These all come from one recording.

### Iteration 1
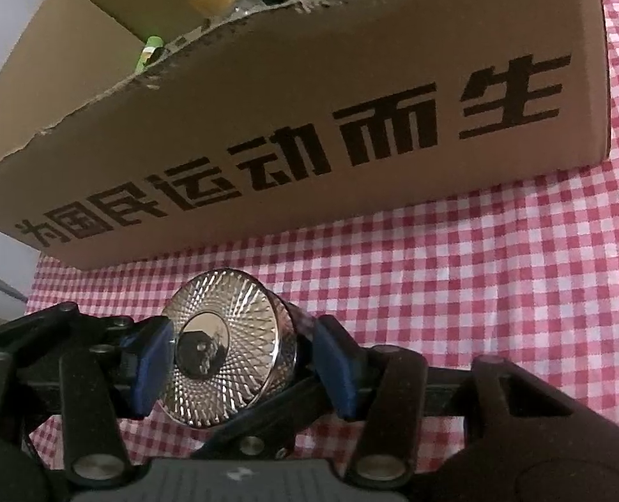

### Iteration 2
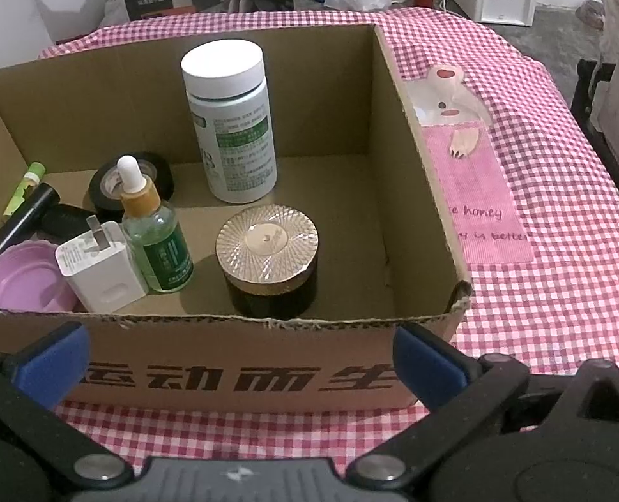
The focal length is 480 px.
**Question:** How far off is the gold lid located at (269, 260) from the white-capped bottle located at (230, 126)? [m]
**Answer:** roughly 0.094 m

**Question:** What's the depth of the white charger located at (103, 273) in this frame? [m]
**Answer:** roughly 0.267 m

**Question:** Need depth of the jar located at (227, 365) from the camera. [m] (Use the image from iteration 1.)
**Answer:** roughly 0.139 m

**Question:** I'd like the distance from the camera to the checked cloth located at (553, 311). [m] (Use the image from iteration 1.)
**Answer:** roughly 0.152 m

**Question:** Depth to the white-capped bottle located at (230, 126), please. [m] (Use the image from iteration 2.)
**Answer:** roughly 0.296 m

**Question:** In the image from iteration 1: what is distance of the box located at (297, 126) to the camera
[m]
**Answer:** roughly 0.147 m

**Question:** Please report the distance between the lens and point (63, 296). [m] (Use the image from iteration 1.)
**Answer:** roughly 0.307 m

